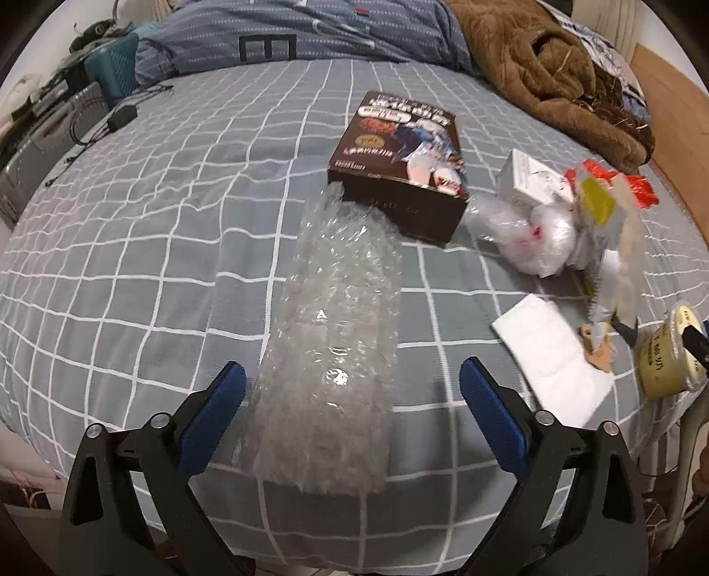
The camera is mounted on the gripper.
What's the camera depth reading for the point at (363,455)? No need to be exact. Answer: 4 inches
The point at (167,243) closer than the point at (434,391)? Answer: No
Depth estimate for the point at (272,498), please. No need to be exact. Answer: 4 inches
What is the distance between the camera and the point at (547,117)? No need to be exact. Answer: 16 inches
Estimate the distance that separates the point at (434,391) and the point at (363,455). No need to be exact. Answer: 2 inches
